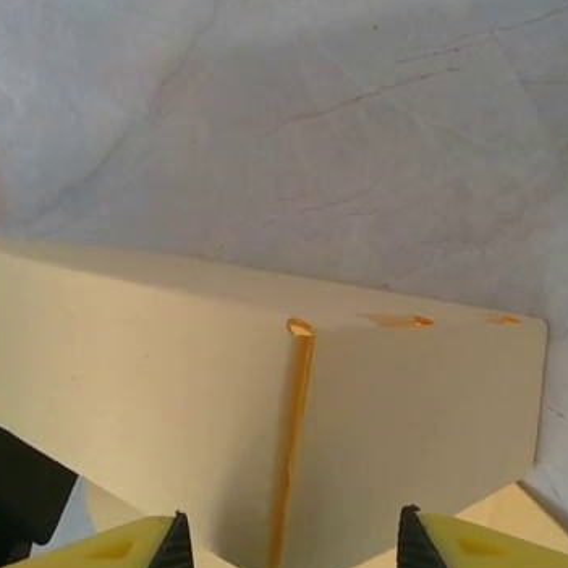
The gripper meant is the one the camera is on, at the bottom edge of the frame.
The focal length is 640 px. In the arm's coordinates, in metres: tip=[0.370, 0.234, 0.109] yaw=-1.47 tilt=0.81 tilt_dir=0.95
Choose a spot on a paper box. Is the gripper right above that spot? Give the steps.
Paper box: pixel (279, 406)
Spot straight below the gripper: (306, 542)
Offset right in the picture ≈ -0.001 m
Offset up in the picture ≈ 0.021 m
Picture right, in the arm's axes = (cos(yaw), sin(yaw)) = (cos(-1.47), sin(-1.47)) = (0.101, -0.995)
Picture up, in the arm's axes = (-sin(yaw), cos(yaw)) = (0.995, 0.101)
Move = offset right · picture right + offset up · picture up = -0.001 · (0.101, -0.995) + 0.021 · (0.995, 0.101) = (0.021, 0.003) m
New position = tip + move = (0.370, 0.234) + (0.021, 0.003) = (0.391, 0.237) m
Length of the move = √(0.021² + 0.003²) = 0.021 m
Lined up (within 0.02 m)? 0.021 ≥ 0.02, so no
